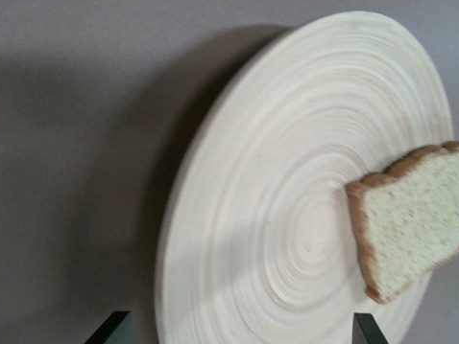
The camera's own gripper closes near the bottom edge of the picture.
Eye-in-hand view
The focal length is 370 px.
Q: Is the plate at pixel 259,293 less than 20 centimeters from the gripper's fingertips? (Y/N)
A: Y
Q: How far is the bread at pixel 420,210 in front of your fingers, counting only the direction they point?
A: 16 centimeters
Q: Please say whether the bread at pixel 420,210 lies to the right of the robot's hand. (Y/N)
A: Y
